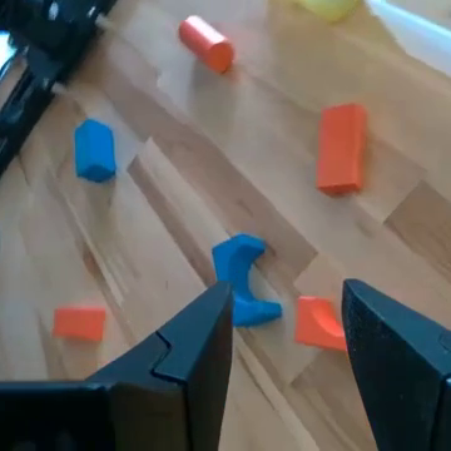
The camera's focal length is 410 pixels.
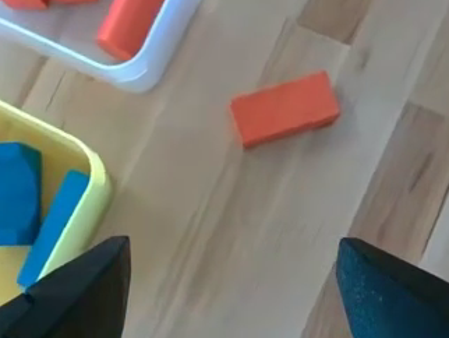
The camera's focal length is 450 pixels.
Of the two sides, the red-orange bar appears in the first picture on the right.
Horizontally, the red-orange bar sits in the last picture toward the left.
